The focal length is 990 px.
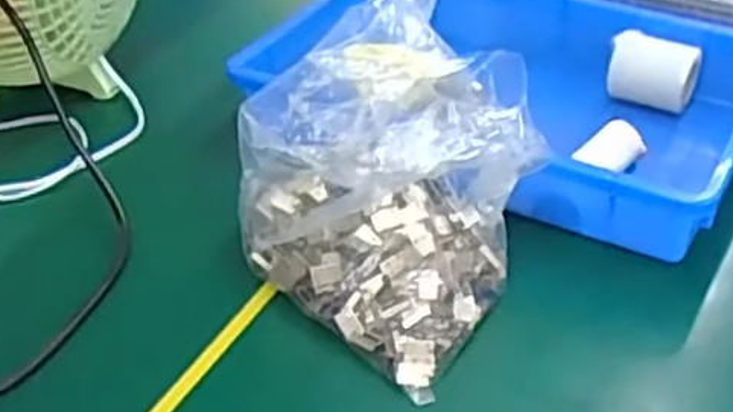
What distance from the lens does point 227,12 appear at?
121.1 centimetres

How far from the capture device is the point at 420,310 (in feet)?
1.909

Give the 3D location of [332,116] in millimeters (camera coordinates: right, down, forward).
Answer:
(-20, -54, 596)

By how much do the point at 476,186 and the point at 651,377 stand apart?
0.167m

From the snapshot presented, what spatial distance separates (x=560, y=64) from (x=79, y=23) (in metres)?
0.380

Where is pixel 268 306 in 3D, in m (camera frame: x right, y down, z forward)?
(-0.062, 0.063, 0.624)

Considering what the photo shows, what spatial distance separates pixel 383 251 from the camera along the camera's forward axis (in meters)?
0.615

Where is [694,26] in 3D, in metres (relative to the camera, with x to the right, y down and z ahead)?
(0.263, -0.144, 0.788)

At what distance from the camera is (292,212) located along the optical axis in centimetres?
65.0

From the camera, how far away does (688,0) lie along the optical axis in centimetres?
80.1

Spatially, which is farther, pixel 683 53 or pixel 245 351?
pixel 683 53

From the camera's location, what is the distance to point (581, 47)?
81.8 centimetres

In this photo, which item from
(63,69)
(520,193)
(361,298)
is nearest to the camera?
(361,298)

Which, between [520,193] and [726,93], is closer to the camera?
[520,193]

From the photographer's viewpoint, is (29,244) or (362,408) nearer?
(362,408)

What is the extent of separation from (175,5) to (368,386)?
0.654 metres

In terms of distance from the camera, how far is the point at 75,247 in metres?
0.756

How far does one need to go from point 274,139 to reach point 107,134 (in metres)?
0.242

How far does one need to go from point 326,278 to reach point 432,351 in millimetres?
82

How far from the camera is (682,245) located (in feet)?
2.093

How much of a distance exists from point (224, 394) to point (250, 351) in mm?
33

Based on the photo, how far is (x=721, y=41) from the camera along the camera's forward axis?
2.561ft

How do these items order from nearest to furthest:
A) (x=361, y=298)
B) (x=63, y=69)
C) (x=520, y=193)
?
(x=361, y=298) → (x=520, y=193) → (x=63, y=69)
